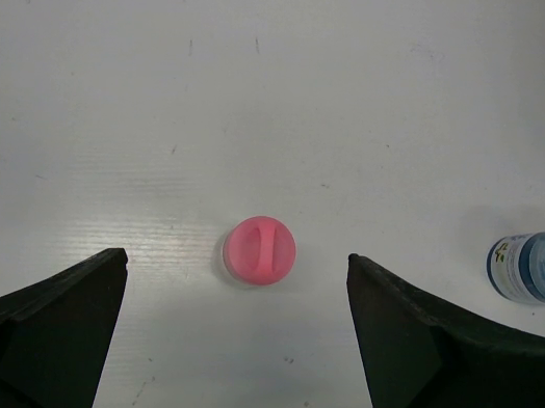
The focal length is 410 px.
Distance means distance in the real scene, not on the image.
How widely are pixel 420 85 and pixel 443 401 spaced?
0.400 m

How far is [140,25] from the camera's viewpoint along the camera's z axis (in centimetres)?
37.9

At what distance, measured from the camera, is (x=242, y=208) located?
0.367 metres

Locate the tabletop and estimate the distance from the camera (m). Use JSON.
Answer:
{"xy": [231, 66], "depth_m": 0.389}

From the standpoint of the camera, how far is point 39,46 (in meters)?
0.357

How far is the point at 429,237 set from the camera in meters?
0.396

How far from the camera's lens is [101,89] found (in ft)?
1.184

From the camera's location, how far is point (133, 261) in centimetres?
34.1

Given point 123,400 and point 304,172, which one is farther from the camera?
point 304,172

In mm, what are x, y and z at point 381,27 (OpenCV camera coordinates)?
(111, -181, 428)

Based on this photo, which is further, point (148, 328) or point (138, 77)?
point (138, 77)

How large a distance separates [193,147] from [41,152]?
0.131m

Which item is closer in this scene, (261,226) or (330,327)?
(261,226)

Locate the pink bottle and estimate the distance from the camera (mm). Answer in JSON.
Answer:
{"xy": [260, 250], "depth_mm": 232}

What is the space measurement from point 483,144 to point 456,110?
0.145 feet

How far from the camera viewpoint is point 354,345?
14.35 inches

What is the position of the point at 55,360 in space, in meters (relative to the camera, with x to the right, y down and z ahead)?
(-0.053, 0.038, 0.095)

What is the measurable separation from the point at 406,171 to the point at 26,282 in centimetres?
35.5

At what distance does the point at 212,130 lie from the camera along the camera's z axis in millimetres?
374
